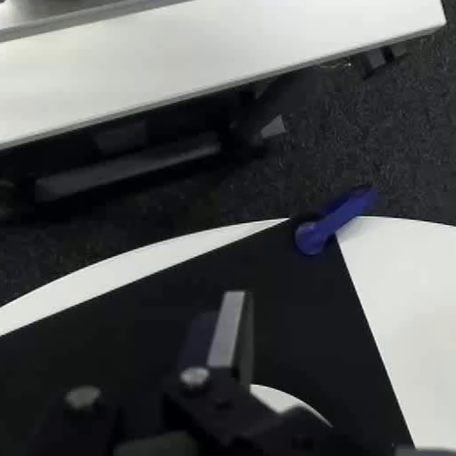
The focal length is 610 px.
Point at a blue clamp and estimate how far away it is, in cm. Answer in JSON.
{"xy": [352, 204], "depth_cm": 53.3}
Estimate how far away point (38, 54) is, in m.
0.48
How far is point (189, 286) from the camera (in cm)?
52.0
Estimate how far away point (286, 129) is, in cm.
130.3
